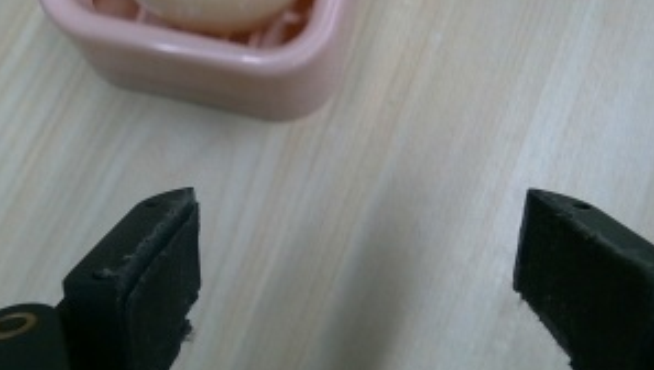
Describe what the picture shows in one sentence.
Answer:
A robot gripper's open black jaws are seen over a pale wood-grain surface, with part of a pink container holding a smooth cream-coloured object at the top left.
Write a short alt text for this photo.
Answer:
A pink dish with a pale, rounded object in it sits on a light wood-grain surface beyond two black gripper jaws.
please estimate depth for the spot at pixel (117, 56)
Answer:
5.3 inches
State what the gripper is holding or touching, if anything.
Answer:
Nothing between its jaws
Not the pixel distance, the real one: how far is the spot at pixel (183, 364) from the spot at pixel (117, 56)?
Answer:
3.6 inches
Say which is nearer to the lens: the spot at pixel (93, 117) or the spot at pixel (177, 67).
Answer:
The spot at pixel (177, 67)
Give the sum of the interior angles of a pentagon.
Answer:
The interior angles of a pentagon add up to 540 degrees.
